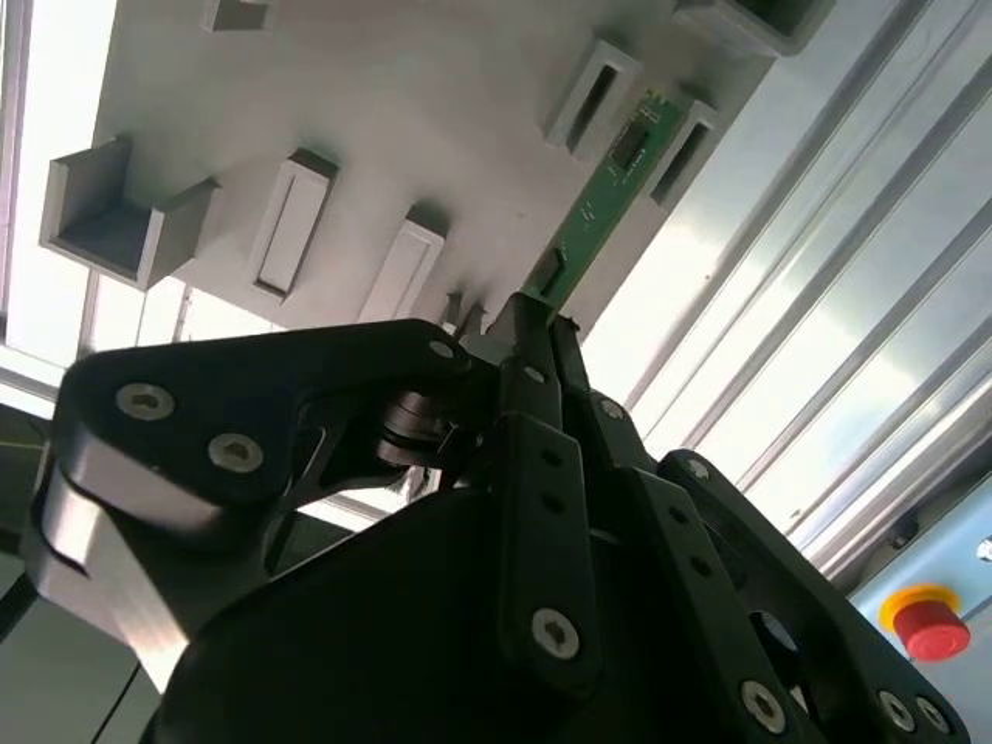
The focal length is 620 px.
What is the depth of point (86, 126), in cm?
23.3
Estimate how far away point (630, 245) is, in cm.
24.4
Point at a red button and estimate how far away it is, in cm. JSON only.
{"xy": [932, 631], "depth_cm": 28.5}
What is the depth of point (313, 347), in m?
0.099
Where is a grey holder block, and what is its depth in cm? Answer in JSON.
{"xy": [73, 223], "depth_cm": 21.3}
